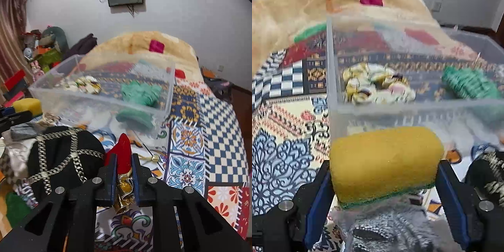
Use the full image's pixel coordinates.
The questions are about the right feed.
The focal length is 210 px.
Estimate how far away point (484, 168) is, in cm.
15.9
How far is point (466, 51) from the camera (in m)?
0.333
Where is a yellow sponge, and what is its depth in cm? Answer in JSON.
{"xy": [385, 159], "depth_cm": 10.0}
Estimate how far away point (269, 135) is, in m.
0.189
